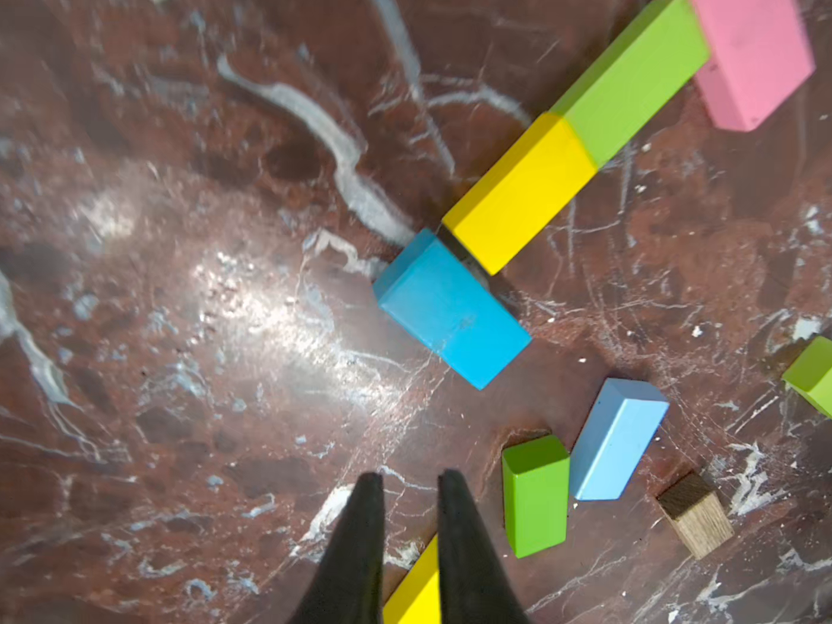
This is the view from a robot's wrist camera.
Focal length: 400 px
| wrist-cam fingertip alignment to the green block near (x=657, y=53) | 7.9 cm to the right, 8.7 cm up |
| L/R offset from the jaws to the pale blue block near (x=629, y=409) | 10.2 cm to the right |
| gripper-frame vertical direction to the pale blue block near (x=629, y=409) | down |
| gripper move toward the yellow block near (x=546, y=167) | 4.5 cm to the right, 5.5 cm up, 7.2 cm forward |
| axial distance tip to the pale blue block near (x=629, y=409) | 7.6 cm |
